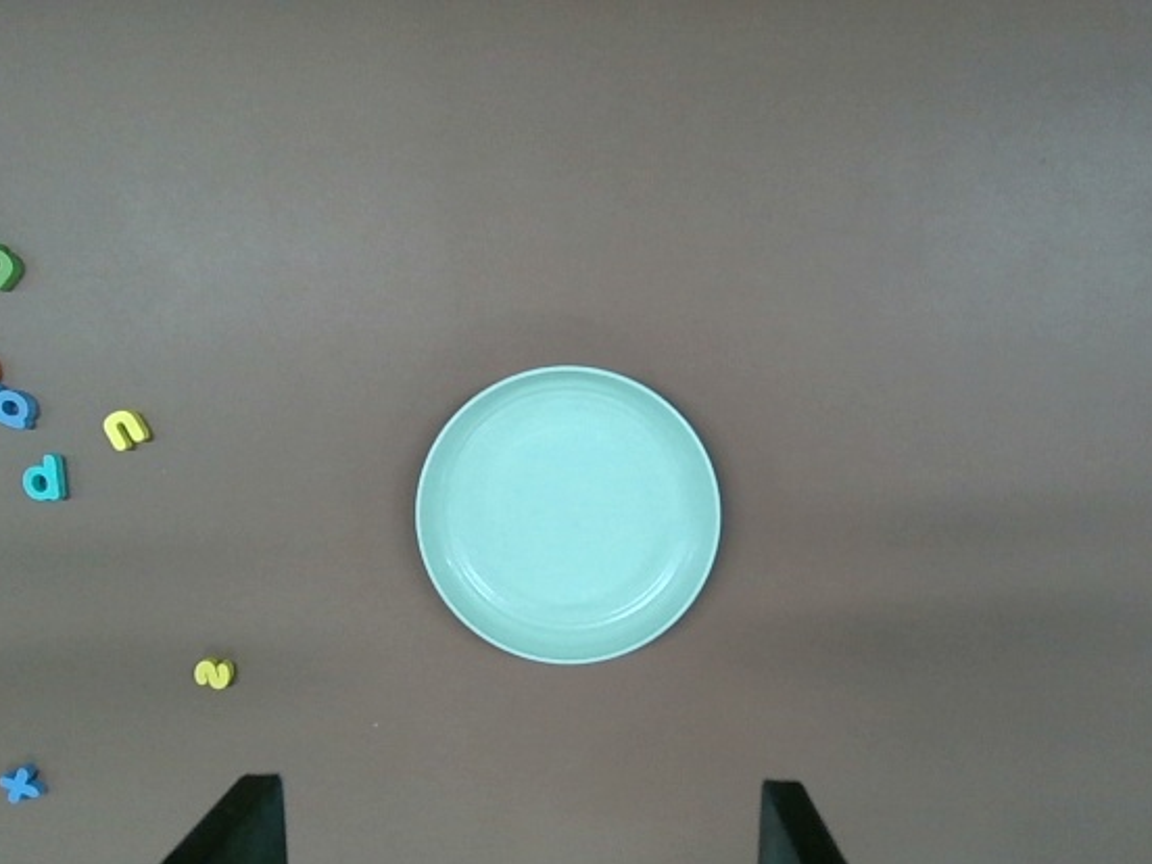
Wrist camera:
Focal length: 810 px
1. Does the blue plate fit in 36 centimetres of space side to side?
A: Yes
B: No
A
